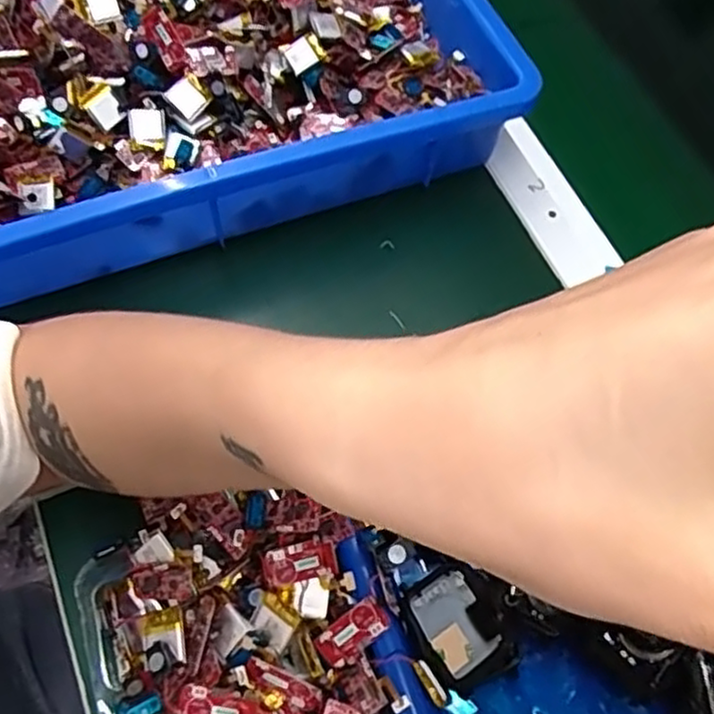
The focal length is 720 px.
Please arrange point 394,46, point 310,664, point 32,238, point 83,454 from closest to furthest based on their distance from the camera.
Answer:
point 83,454
point 310,664
point 32,238
point 394,46

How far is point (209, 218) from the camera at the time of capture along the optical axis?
0.377 meters

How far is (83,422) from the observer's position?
0.233 m

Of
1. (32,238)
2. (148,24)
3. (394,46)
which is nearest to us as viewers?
(32,238)

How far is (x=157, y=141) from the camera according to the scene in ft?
1.330

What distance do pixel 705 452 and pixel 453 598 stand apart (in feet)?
0.665

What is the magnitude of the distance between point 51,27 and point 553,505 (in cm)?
38.5

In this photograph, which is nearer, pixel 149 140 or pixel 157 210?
pixel 157 210

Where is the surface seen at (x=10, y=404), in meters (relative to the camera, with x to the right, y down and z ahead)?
(-0.127, 0.018, 0.257)

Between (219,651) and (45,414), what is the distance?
0.113 metres

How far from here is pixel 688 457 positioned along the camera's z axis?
10.9cm

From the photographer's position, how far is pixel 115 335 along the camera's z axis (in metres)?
0.244

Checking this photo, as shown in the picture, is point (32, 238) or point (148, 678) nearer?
point (148, 678)

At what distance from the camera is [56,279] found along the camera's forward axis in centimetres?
37.5

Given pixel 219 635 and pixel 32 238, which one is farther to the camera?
pixel 32 238

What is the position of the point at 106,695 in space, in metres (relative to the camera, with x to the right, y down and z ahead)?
(-0.102, 0.137, 0.280)

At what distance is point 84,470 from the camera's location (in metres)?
0.253

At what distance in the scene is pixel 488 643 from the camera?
287mm

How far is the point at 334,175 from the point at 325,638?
23.3 centimetres

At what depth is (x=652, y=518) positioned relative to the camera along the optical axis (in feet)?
0.366

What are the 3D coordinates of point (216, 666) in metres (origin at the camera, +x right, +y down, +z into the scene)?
(-0.055, 0.120, 0.270)

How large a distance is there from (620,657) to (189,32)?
0.372 metres

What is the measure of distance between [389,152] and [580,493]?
0.298m
